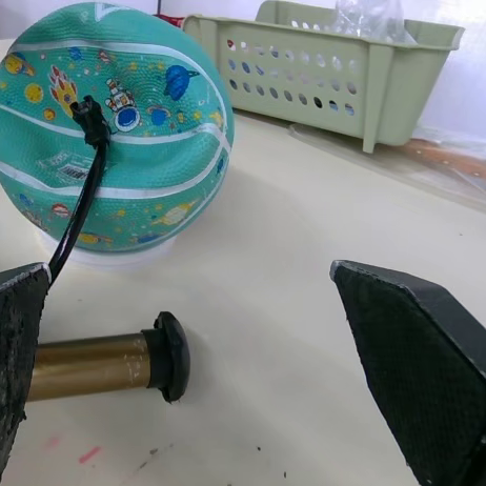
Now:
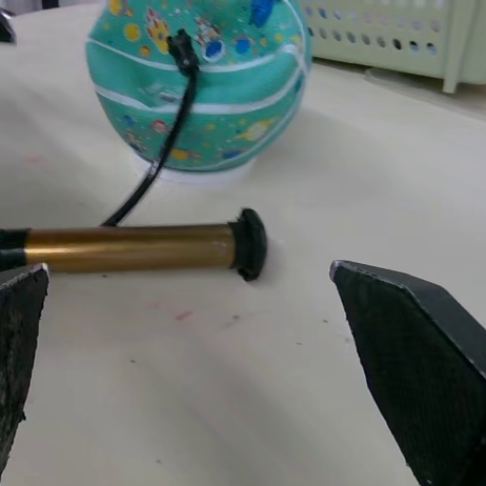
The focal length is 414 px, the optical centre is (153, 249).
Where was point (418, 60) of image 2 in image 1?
[337, 119]
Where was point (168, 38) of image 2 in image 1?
[74, 105]
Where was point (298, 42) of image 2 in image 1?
[218, 120]
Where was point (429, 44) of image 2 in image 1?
[347, 105]
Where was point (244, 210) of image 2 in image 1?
[162, 315]
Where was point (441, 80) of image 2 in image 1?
[360, 140]
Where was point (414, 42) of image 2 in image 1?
[334, 102]
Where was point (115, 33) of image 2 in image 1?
[13, 93]
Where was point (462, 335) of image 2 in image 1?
on the gripper
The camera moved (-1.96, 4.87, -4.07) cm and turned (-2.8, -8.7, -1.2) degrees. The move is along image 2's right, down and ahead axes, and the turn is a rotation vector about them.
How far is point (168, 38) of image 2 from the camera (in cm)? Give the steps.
In image 1: (74, 105)
Lens distortion: small
Without the rotation = (74, 105) rotated by (2.8, 8.7, 1.2) degrees = (140, 84)
Parallax in y = 84 - 38 = 46 px
Pixels from centre = 84 - 249 = -165 px
Depth = (focal length · move down - pixels from centre · move ahead) / parallax = (414 · 4.87 - (-165) · (-4.07)) / 46 = (2016.18 - 671.55) / 46 = 1344.63 / 46 = 29.2 cm
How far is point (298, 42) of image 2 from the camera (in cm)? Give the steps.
In image 1: (218, 120)
Lens distortion: small
Without the rotation = (218, 120) rotated by (2.8, 8.7, 1.2) degrees = (289, 94)
Parallax in y = 94 - 42 = 52 px
Pixels from centre = 94 - 249 = -155 px
Depth = (focal length · move down - pixels from centre · move ahead) / parallax = (414 · 4.87 - (-155) · (-4.07)) / 52 = (2016.18 - 630.85) / 52 = 1385.33 / 52 = 26.6 cm
